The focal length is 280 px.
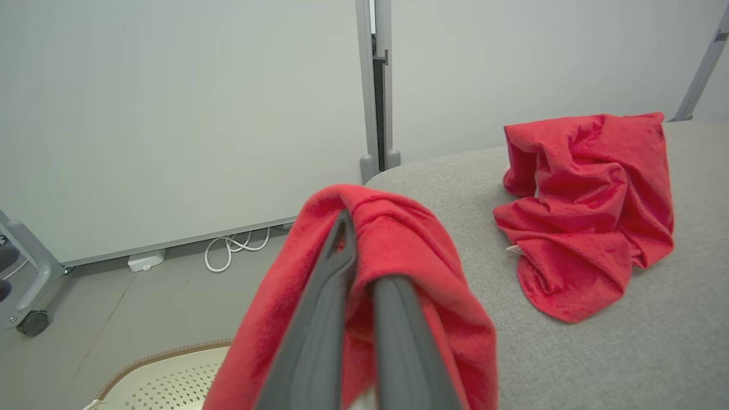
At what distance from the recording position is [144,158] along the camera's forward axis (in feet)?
2.20

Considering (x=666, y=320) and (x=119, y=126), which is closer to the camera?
(x=666, y=320)

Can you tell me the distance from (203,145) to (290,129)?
217mm

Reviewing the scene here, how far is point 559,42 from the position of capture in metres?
0.71

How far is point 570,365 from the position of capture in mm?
200

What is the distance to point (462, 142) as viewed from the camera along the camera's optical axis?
0.84 meters

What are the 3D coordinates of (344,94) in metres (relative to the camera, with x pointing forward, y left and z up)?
(0.691, 0.044, 0.269)

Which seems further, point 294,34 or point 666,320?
point 294,34

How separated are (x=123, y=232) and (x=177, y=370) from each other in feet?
1.67

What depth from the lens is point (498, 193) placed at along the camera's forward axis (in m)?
0.37

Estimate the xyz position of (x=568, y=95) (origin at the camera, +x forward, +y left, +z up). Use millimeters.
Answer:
(806, -615, 319)

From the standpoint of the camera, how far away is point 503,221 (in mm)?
298

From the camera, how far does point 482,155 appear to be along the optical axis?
492 mm

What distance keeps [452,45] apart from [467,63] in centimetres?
6.3

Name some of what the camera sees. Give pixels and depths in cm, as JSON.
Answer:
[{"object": "laid garment", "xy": [587, 217], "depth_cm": 23.0}]

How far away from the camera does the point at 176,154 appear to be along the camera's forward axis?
68.3cm

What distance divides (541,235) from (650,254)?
0.328 feet

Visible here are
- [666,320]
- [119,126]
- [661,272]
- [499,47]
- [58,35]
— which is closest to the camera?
[666,320]
